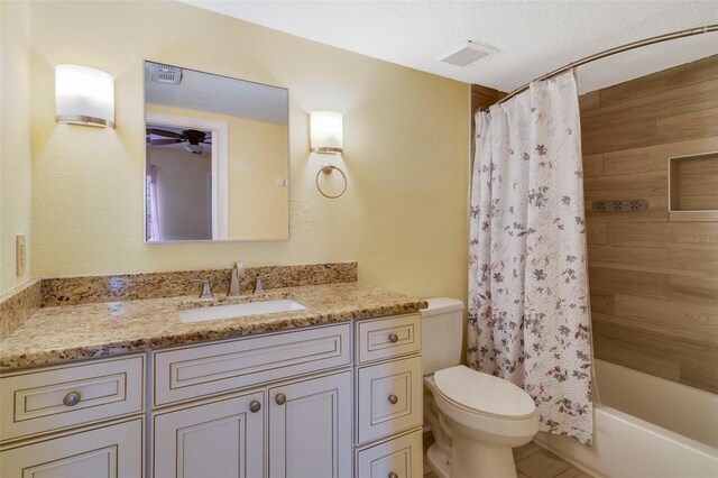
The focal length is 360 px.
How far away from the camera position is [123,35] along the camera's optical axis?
4.77 ft

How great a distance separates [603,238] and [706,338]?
755mm

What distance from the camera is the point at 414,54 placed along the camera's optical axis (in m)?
1.99

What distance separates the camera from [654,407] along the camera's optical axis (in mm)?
2062

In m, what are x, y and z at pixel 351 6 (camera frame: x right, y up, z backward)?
(-0.03, 1.02, -1.57)

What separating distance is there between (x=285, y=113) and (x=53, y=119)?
36.1 inches

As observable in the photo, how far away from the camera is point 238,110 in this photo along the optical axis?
66.3 inches

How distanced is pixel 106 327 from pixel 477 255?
1971mm

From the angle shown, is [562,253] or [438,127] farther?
[438,127]

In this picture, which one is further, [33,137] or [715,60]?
[715,60]

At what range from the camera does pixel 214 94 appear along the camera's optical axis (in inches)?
64.2

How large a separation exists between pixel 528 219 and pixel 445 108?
91cm

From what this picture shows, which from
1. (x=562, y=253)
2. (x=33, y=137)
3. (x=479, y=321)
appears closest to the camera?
(x=33, y=137)

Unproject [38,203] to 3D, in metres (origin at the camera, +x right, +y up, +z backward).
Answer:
(-1.19, 0.13, -1.33)

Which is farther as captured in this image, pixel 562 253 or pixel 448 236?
pixel 448 236

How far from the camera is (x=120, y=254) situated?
4.79 ft

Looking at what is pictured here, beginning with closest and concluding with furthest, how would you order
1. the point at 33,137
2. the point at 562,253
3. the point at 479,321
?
1. the point at 33,137
2. the point at 562,253
3. the point at 479,321

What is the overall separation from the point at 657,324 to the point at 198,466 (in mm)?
2497

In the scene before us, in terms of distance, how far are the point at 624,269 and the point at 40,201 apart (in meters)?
3.06

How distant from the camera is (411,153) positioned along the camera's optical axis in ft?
7.18

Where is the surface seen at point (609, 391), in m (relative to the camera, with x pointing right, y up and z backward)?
(1.61, -0.98, -2.29)

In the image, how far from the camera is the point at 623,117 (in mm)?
2285

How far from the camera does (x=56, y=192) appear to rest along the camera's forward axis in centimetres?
136
